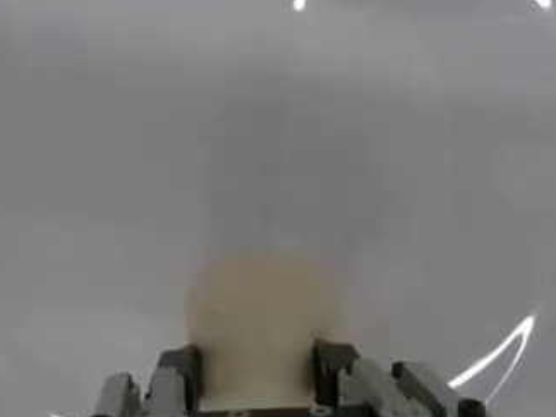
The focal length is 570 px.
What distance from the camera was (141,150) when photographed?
0.779 ft

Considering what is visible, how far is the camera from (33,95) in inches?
8.92

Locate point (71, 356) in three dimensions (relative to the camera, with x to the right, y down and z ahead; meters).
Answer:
(-0.086, 0.061, 0.227)

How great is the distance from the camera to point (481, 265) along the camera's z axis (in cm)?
27.0

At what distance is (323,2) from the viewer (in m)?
0.256

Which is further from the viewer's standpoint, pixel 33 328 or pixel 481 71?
pixel 481 71

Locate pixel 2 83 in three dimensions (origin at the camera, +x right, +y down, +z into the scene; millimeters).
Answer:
(-113, -51, 223)

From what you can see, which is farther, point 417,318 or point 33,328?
point 417,318

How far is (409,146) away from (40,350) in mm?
184

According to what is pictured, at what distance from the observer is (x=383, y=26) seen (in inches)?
10.34

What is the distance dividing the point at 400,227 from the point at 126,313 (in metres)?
0.128

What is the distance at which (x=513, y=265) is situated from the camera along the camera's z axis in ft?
0.900

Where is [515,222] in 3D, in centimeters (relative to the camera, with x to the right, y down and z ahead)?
(11.0, 0.7, 27.3)

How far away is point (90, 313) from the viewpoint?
229 mm

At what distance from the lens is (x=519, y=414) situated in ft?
0.904

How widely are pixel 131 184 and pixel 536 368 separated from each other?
209mm

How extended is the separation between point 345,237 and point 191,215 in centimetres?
7.0

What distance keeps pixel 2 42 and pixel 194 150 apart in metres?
0.089

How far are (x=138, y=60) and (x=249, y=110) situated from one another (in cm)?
5.2

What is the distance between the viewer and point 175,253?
0.783ft
